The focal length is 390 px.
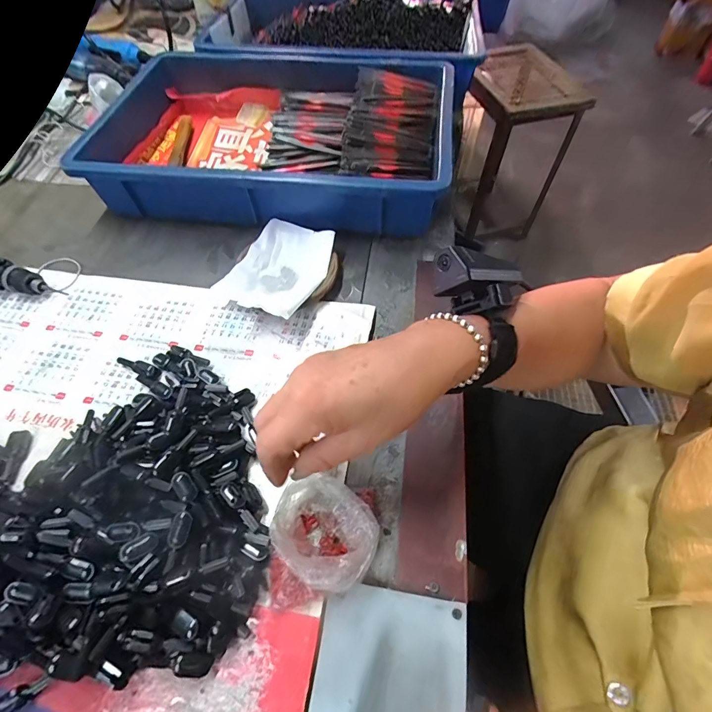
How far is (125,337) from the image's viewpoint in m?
0.404

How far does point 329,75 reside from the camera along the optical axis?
0.574 metres

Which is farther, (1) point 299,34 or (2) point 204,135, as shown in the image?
(1) point 299,34

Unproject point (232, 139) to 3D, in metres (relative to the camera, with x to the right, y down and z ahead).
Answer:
(-0.185, -0.325, 0.590)

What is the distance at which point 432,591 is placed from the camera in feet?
0.895

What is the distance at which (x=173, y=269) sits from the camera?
1.509ft

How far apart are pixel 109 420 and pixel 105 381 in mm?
62

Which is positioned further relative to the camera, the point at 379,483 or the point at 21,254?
the point at 21,254

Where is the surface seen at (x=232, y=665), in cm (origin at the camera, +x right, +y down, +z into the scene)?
(-8.1, 20.3, 25.7)

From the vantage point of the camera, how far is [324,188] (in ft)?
1.347

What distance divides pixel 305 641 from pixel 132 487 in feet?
0.531

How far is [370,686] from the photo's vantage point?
9.65 inches

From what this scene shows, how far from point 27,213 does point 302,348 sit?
435 millimetres

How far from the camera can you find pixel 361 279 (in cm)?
43.6

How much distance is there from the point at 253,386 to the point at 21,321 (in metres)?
0.272

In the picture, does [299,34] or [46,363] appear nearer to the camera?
[46,363]

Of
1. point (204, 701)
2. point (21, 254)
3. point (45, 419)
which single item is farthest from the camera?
point (21, 254)

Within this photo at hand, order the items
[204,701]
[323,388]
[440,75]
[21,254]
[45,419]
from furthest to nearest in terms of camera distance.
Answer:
[440,75] > [21,254] > [45,419] > [204,701] > [323,388]

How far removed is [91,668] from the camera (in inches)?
9.64

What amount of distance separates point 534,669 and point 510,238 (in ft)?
4.441

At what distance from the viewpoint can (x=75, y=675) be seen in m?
0.241

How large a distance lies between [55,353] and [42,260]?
14.8 centimetres

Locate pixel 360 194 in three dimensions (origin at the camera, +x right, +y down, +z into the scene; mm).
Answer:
(5, -168, 409)
